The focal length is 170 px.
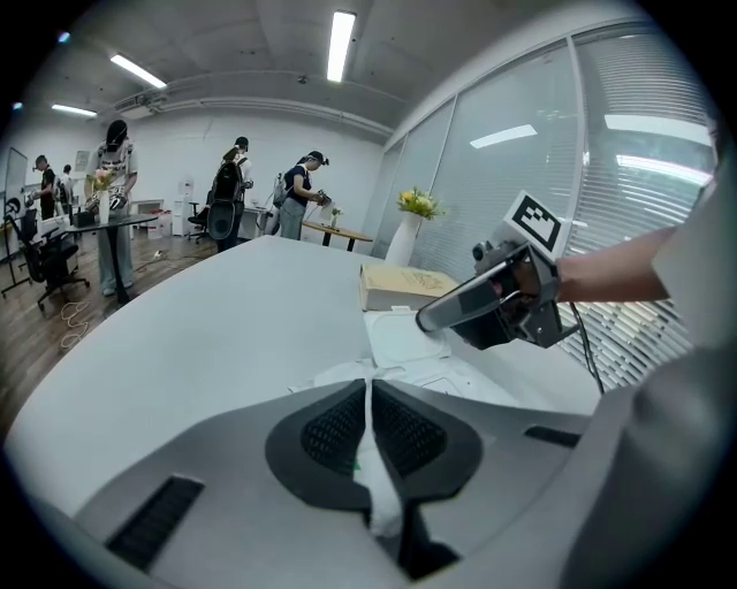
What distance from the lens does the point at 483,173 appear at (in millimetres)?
801

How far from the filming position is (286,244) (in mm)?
638

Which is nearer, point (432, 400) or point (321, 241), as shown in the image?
point (432, 400)

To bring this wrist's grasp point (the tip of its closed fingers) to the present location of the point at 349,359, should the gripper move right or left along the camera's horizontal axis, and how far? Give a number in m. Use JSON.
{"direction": "left", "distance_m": 0.028}

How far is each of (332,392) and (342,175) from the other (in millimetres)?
3988

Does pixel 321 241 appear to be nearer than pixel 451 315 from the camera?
No

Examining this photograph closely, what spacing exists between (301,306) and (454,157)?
153.8 centimetres

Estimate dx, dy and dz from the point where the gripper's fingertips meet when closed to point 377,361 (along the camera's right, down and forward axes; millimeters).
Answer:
(0, 4, 32)

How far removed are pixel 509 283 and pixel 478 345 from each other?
8.2 centimetres

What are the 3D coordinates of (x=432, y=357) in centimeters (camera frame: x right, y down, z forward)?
(6.3, 6.1, 15.8)

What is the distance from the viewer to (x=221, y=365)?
12.7 cm

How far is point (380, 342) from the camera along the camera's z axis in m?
0.156

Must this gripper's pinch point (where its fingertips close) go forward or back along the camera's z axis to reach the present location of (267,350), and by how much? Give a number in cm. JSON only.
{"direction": "forward", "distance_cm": 5.5}

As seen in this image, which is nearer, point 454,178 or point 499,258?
point 499,258

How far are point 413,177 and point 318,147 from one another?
255.2cm

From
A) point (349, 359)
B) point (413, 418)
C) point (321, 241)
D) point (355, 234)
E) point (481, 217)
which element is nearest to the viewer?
point (413, 418)

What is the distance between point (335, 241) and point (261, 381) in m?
3.609

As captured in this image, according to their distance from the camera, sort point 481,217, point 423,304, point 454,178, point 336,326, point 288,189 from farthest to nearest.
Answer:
point 288,189, point 454,178, point 481,217, point 423,304, point 336,326

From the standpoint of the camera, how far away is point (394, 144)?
8.012ft

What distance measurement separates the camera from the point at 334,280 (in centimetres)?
40.9

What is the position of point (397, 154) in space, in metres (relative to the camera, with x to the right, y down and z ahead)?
(0.471, -2.157, 2.236)

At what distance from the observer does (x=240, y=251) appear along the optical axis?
41.8 centimetres

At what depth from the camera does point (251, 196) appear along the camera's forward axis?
9.513 ft

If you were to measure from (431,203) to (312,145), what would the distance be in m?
3.709

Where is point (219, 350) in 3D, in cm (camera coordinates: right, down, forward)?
(-14.9, 5.6, 14.0)

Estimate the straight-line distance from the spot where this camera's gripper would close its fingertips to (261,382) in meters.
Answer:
0.105

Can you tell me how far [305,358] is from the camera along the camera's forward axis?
17.3cm
